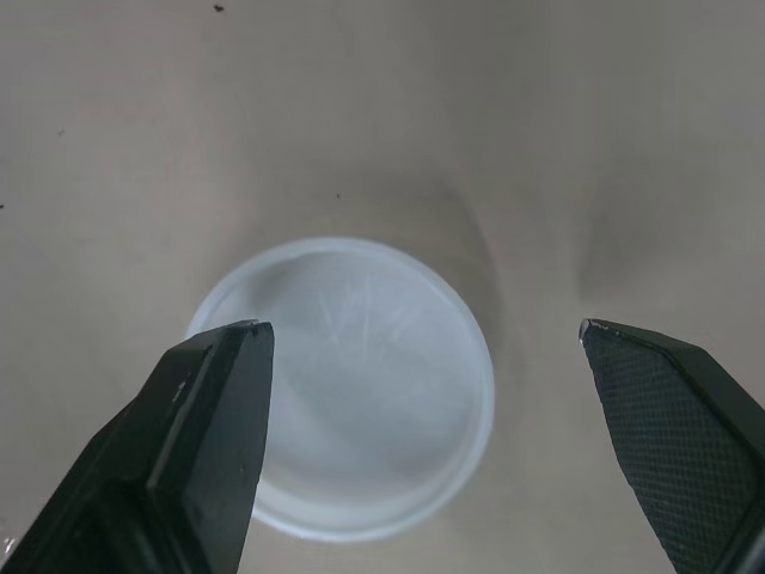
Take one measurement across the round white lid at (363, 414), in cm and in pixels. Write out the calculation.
Actual span ≈ 7.1 cm
Opposite edges: (299, 240), (406, 529)
Span in pixels = √((406 − 299)² + (529 − 240)²) = 308 px
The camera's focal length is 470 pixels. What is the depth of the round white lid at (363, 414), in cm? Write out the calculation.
Depth = focal length × actual span ÷ span in pixels = 470 × 7.1 ÷ 308 = 10.8 cm
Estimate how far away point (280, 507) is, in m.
0.105
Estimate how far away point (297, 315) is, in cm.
10.6
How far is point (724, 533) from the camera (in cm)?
6.1
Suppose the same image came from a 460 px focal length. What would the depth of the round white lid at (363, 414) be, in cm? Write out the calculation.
Depth = focal length × actual span ÷ span in pixels = 460 × 7.1 ÷ 308 = 10.6 cm
